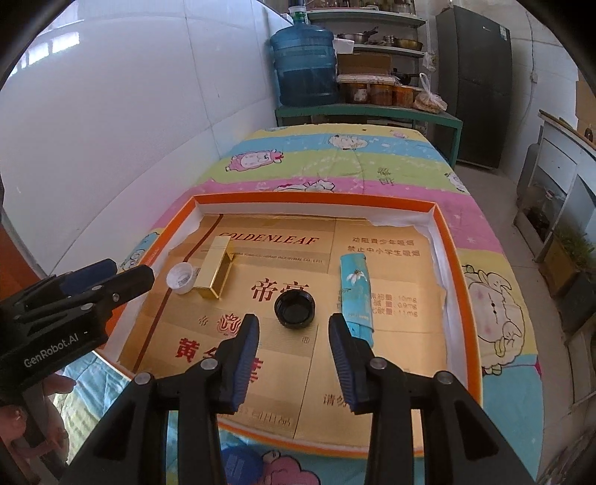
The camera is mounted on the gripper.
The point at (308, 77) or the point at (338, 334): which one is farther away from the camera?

point at (308, 77)

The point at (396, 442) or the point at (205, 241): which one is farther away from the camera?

point at (205, 241)

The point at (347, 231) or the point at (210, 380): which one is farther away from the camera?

point at (347, 231)

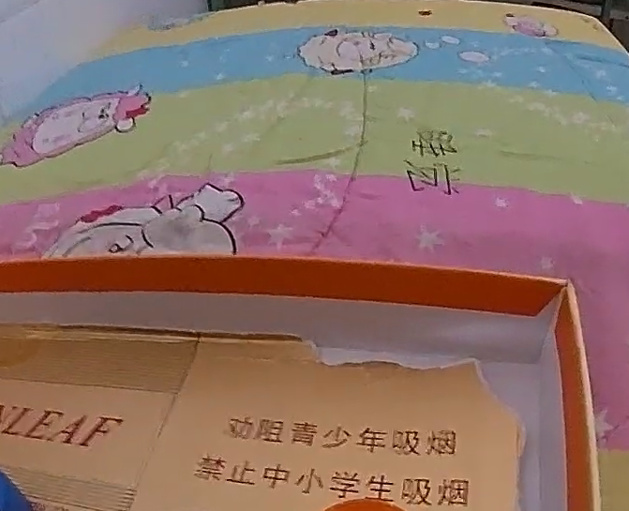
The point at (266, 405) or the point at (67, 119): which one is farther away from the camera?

point at (67, 119)

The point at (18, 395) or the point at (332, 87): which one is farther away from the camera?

point at (332, 87)

